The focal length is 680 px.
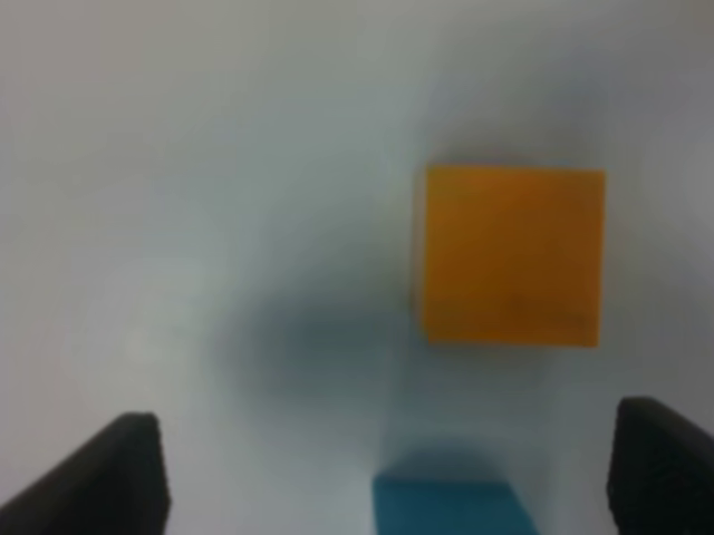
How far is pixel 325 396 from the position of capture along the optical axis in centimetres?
19.5

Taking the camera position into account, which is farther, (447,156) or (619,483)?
(447,156)

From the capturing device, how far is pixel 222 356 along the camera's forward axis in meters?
0.194

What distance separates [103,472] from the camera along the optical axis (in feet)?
0.312

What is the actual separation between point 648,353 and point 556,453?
39 mm

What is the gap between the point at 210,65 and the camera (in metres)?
0.190

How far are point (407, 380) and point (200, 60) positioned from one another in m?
0.107

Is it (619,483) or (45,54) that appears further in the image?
(45,54)

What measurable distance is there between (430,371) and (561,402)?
3.9cm

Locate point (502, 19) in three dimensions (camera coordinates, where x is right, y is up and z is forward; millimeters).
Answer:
(40, 70, 191)

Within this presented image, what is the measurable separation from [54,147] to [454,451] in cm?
14.2

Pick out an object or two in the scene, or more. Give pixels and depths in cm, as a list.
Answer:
- orange block (513, 256): 15.3 cm

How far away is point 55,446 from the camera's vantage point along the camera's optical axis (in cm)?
19.5

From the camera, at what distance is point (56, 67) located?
18.9 centimetres

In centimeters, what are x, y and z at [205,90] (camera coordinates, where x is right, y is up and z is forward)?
(-4.3, 5.0, 19.0)

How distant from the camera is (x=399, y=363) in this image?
0.641 ft

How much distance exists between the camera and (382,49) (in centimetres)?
19.1
